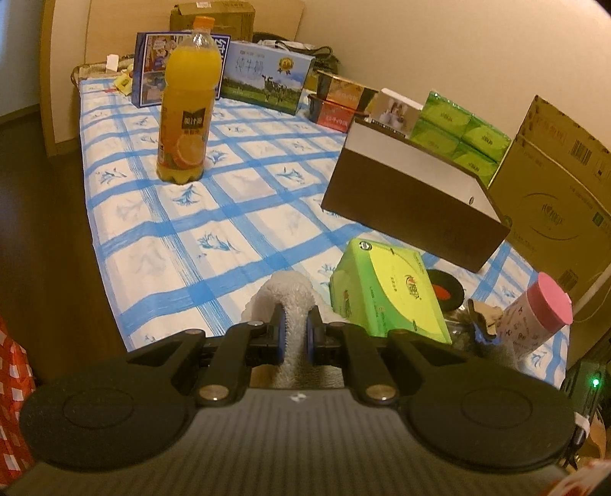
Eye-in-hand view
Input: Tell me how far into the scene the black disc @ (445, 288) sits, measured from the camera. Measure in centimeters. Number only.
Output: 37.3
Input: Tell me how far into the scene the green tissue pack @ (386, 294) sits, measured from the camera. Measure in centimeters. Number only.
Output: 26.2
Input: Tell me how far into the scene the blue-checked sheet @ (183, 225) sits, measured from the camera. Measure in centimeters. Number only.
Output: 37.2
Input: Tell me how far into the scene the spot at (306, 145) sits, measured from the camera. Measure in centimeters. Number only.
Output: 68.9
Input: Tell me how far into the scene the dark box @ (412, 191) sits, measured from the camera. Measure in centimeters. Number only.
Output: 42.6
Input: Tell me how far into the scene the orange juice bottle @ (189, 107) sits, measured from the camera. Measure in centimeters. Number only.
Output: 36.7
